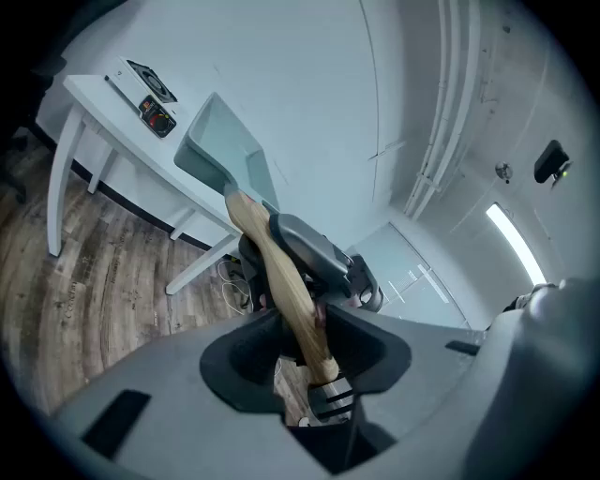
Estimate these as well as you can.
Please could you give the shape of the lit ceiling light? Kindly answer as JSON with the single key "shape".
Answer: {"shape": "long, narrow strip"}
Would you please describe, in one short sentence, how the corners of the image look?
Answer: The corners are dark, as the wide-angle view is roughly circular.
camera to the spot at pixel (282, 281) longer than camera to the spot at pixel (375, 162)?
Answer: No.
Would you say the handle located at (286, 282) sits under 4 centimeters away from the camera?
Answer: No.
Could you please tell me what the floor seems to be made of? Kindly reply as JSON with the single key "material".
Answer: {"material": "wood or wood-look planks"}
